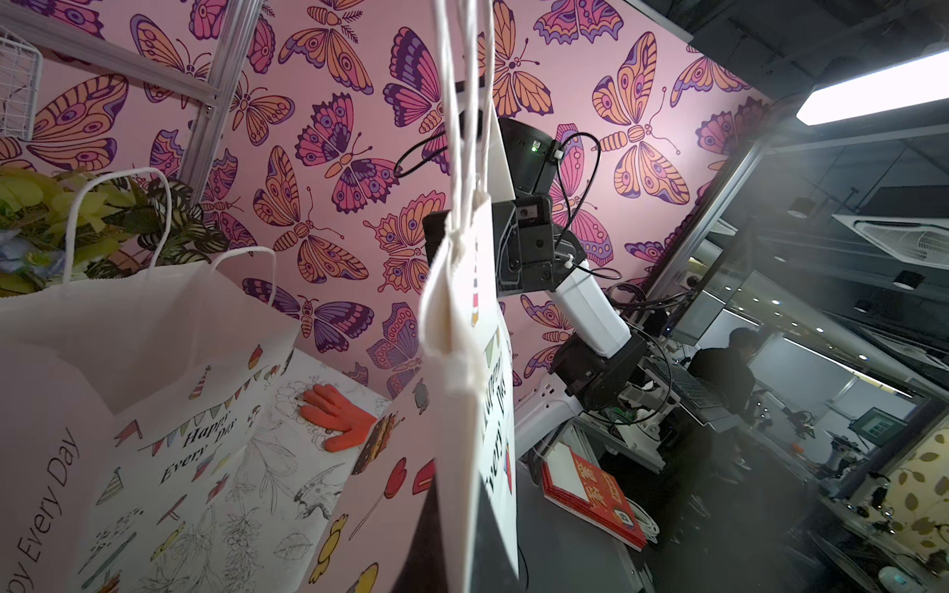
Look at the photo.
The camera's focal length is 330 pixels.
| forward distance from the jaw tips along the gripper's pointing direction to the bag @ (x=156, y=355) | 246 mm. |
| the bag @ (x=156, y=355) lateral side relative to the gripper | Left. |
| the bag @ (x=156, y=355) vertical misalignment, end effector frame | Down by 145 mm. |
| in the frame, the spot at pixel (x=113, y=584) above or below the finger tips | Below. |
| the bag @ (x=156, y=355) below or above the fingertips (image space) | Above. |
